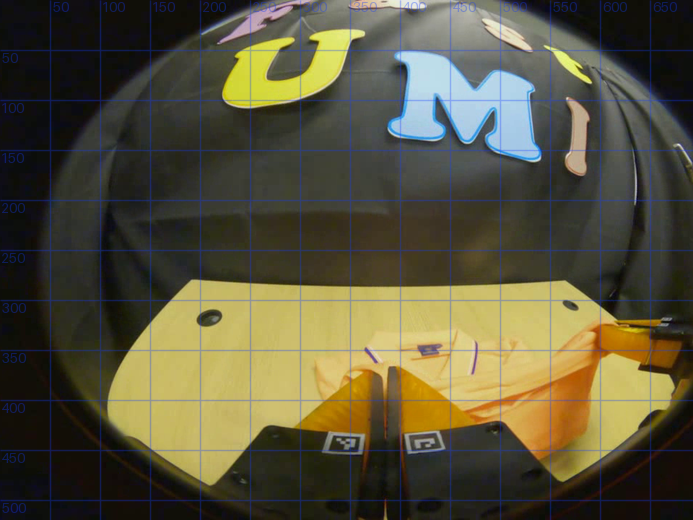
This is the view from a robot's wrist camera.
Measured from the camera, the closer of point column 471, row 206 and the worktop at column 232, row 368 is the worktop at column 232, row 368.
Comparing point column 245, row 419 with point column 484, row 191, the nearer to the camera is point column 245, row 419.
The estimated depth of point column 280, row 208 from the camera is 48.6 centimeters.
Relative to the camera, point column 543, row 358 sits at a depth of 26.6 centimeters.
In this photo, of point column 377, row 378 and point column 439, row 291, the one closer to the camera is point column 377, row 378.
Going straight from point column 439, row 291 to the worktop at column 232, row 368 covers 47.4 centimeters.
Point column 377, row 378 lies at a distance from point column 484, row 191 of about 50.9 centimeters.
